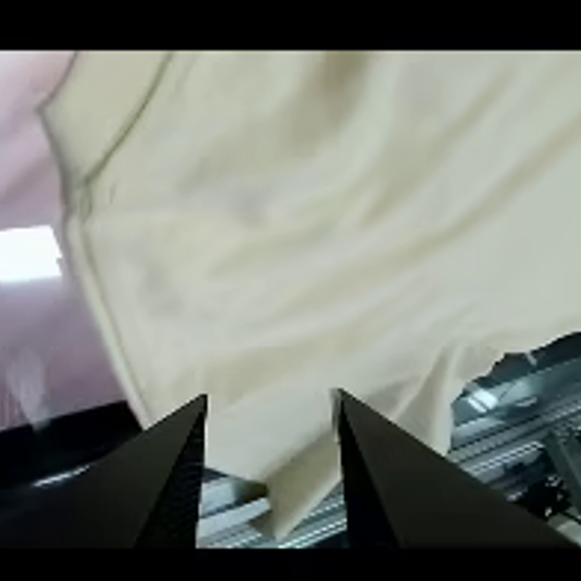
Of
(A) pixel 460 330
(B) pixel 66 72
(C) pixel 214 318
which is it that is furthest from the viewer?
(A) pixel 460 330

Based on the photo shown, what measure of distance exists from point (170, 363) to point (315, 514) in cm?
27.5

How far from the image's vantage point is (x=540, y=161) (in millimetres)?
320

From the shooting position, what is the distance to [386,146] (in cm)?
26.4

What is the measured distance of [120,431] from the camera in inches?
13.12

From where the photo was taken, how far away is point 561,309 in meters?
0.465

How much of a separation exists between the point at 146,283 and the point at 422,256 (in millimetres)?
135

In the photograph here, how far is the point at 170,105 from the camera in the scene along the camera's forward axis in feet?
0.681

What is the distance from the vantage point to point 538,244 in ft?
1.244

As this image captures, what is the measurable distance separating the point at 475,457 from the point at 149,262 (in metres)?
0.438

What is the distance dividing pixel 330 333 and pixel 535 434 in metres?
0.374

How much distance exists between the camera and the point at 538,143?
0.309 m

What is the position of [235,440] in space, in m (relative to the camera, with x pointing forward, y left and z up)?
(0.375, 0.029, -0.079)

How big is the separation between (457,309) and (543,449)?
325mm

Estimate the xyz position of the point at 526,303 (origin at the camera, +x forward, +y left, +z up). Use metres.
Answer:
(0.431, -0.141, -0.008)

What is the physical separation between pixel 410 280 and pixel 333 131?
113 mm

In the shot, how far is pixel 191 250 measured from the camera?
25.2cm

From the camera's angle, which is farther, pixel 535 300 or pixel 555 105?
pixel 535 300

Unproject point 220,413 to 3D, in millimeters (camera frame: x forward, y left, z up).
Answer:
(343, 34, -60)

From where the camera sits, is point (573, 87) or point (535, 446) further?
point (535, 446)

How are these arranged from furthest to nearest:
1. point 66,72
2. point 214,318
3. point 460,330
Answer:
point 460,330 > point 214,318 > point 66,72

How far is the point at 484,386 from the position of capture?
1.675 feet

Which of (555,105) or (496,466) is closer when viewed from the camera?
(555,105)
